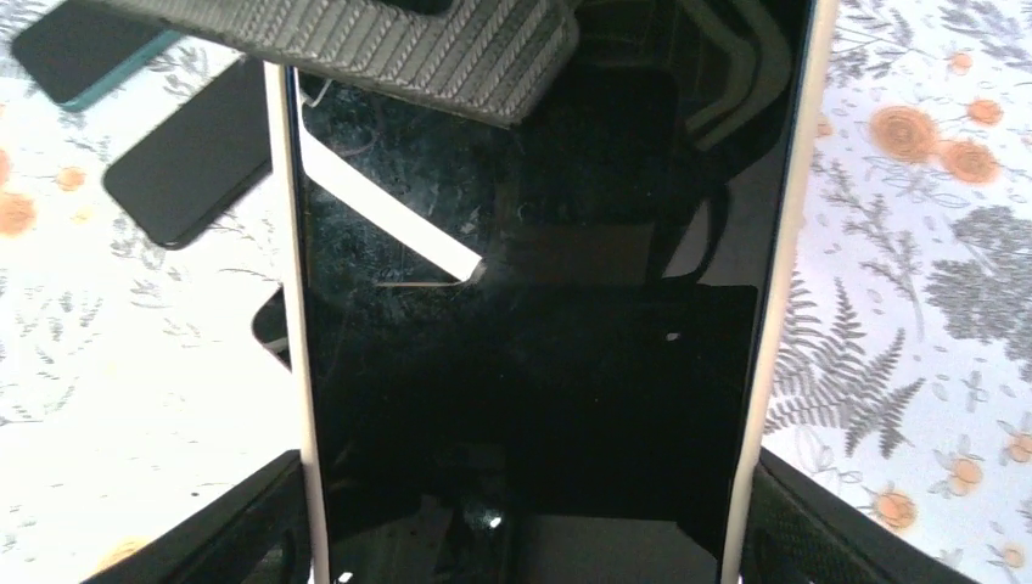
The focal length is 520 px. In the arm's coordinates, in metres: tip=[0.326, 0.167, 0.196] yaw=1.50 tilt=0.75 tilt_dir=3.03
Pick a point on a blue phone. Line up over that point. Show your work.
Blue phone: at (84, 48)
Spot straight below the gripper: (528, 482)
Gap right in the image ≈ -0.279 m
Gap up in the image ≈ 0.254 m
Image right, in the arm's axes = (cos(yaw), sin(yaw)) = (cos(1.50), sin(1.50)) = (0.071, 0.997)
Image up, in the arm's axes = (-sin(yaw), cos(yaw)) = (-0.997, 0.071)
Move = gap right × image right + gap up × image up = -0.279 × (0.071, 0.997) + 0.254 × (-0.997, 0.071) = (-0.273, -0.260) m
New position = tip + move = (0.326, 0.167) + (-0.273, -0.260) = (0.053, -0.093) m
Distance to move = √((-0.273)² + (-0.260)²) = 0.377 m
Lined up before moving (within 0.02 m)? 0.377 ≥ 0.02, so no
